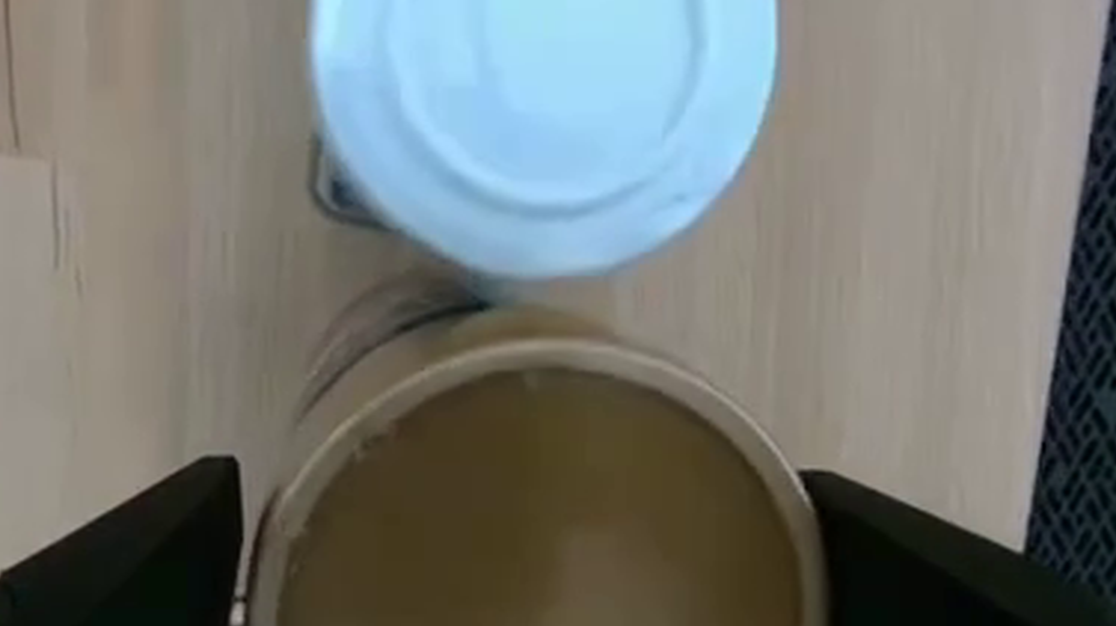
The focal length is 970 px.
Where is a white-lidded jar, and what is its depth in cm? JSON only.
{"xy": [547, 31], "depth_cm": 9.1}
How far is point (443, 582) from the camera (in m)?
0.093
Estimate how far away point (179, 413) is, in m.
0.347
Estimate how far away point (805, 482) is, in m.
0.102
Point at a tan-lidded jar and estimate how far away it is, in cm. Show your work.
Pixel: (535, 580)
Endpoints: (247, 585), (826, 585)
Apparent size = 826 - 247 = 579 px
True size: about 5.7 cm
Depth = focal length * true size / apparent size = 970 * 5.7 / 579 = 9.5 cm
